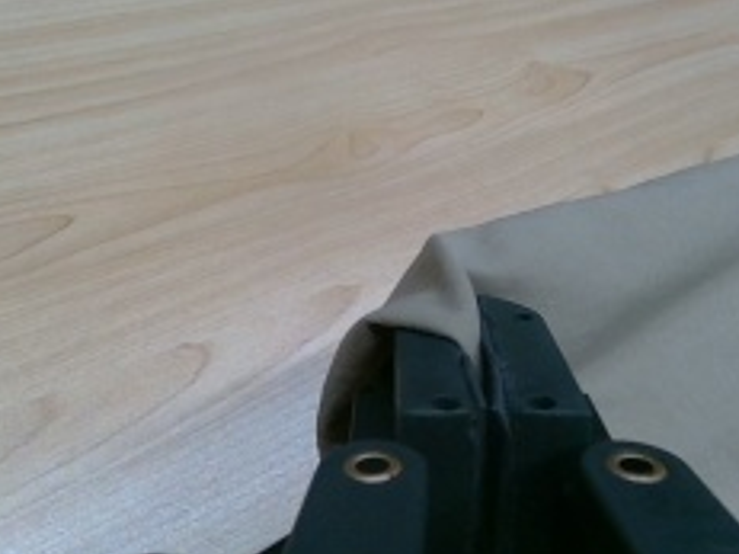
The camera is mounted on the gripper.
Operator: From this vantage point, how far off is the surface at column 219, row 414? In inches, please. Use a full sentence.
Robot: From the lens, the surface at column 219, row 414 is about 7.4 inches away.
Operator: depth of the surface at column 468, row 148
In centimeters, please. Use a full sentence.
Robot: The camera is separated from the surface at column 468, row 148 by 27.4 centimeters.
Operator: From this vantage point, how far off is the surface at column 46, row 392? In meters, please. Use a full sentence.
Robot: The distance from the camera to the surface at column 46, row 392 is 0.185 meters.
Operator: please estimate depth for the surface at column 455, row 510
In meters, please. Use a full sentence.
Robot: From the lens, the surface at column 455, row 510 is about 0.080 meters away.
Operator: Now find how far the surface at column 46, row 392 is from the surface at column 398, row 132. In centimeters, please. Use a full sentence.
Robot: The surface at column 46, row 392 lies at a distance from the surface at column 398, row 132 of about 15.7 centimeters.
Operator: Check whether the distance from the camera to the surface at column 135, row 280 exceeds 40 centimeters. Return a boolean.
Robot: false
